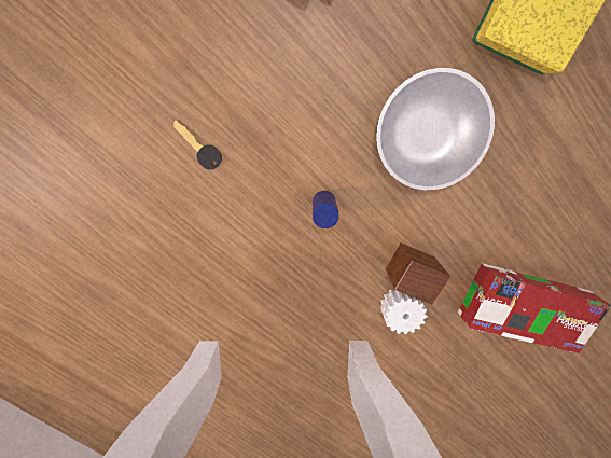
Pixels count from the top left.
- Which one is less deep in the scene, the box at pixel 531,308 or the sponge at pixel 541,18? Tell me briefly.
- Should be the sponge.
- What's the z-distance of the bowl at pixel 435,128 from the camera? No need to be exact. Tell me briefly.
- About 0.29 m.
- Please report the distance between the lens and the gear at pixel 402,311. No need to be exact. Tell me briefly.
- Close to 0.33 m.
